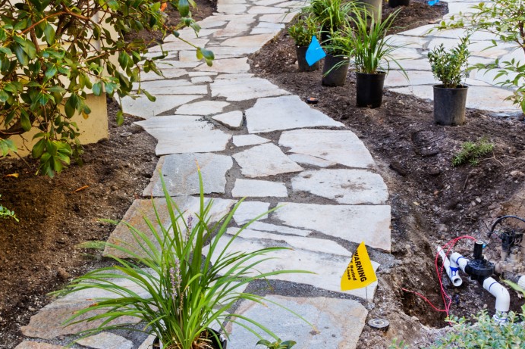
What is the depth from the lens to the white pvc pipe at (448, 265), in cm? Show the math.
Edge pixels: (440, 246), (459, 286)
True size across the view ≈ 19.1 cm
Size in the image = √((459 - 440)² + (286 - 246)²) = 44 px
Focal length ≈ 760 px
Distance = focal length × true size / size in the image = 760 × 19.1 / 44 = 329.9 cm
